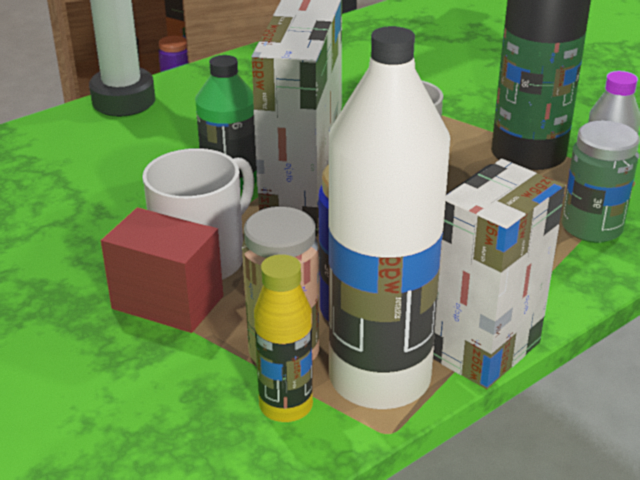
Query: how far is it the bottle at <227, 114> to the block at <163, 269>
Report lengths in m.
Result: ~0.239 m
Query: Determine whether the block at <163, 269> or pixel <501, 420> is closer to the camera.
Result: the block at <163, 269>
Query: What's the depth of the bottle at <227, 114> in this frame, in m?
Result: ~1.050 m
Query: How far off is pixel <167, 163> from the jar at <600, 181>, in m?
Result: ~0.422 m
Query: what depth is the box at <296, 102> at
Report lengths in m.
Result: ~0.944 m
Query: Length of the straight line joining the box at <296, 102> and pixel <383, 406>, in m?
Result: ~0.303 m
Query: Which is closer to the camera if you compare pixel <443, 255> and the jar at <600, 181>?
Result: pixel <443, 255>
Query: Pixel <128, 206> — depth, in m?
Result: ~1.080 m
